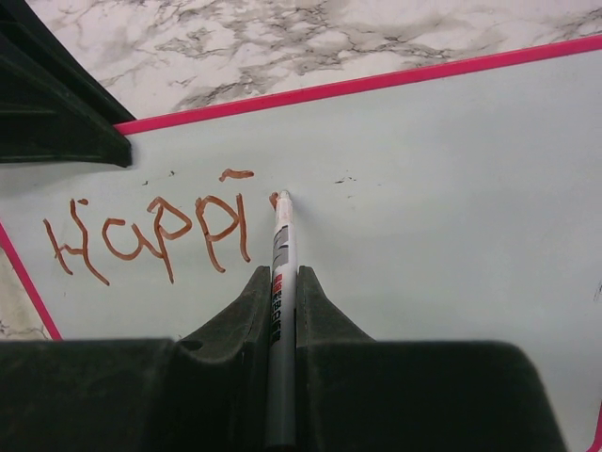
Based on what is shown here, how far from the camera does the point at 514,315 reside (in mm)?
211

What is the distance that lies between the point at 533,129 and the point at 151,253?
0.21 meters

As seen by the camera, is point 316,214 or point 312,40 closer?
point 316,214

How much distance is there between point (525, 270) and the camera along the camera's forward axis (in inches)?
7.84

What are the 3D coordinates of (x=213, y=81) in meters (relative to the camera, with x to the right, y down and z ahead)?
(-0.102, -0.166, 0.417)

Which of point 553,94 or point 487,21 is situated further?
point 487,21

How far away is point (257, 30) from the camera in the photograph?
1.395ft

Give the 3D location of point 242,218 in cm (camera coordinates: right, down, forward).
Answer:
(-3.3, -0.5, 20.0)

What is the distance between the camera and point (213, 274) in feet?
0.70

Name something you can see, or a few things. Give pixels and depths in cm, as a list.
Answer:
- marker [279, 282]: 12.4 cm

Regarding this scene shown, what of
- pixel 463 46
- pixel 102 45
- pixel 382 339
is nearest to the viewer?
pixel 382 339

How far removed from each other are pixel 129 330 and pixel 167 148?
0.12m

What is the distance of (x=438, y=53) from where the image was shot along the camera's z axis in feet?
1.25

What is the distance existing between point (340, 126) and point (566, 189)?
0.12m

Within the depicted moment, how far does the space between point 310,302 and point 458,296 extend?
0.444 ft

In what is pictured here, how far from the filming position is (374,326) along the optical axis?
0.22 meters

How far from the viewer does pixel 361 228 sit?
197 millimetres

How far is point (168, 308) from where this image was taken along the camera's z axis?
222 millimetres
